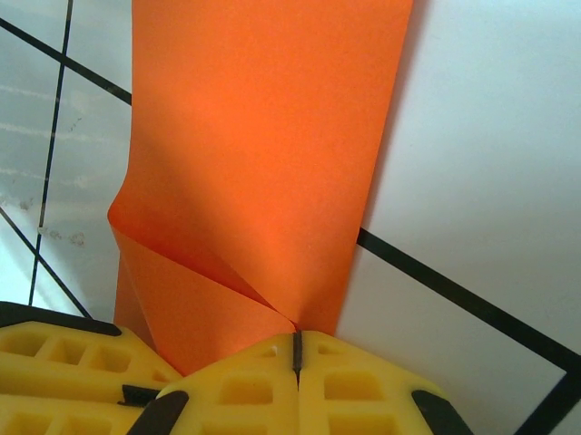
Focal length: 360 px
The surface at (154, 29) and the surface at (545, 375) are 0.14m apart.
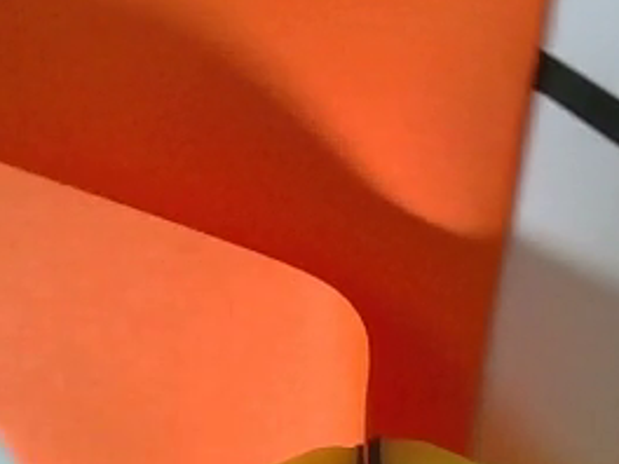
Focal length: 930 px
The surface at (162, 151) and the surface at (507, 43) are 0.05m apart.
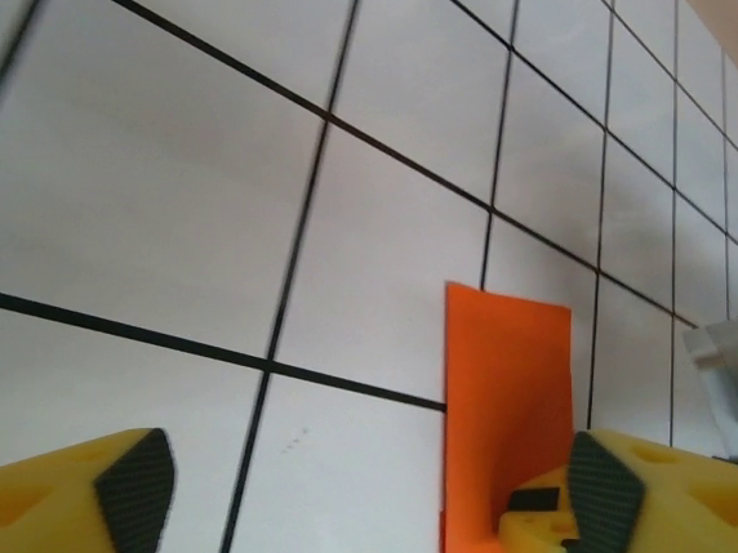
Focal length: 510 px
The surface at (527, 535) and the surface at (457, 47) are 0.22m apart.
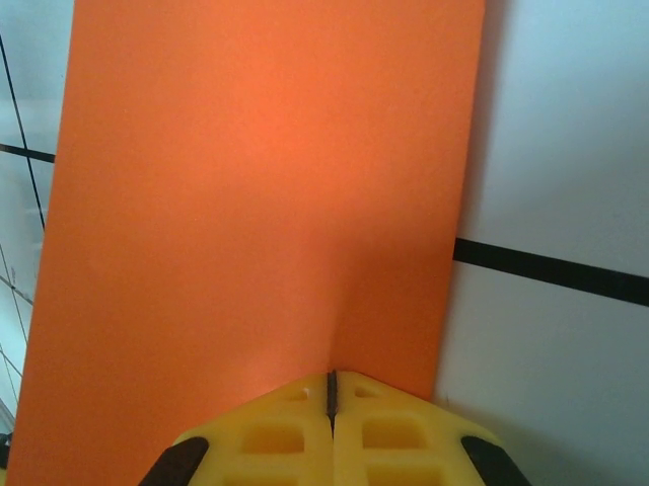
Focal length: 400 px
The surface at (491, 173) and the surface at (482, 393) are 0.04m apart.
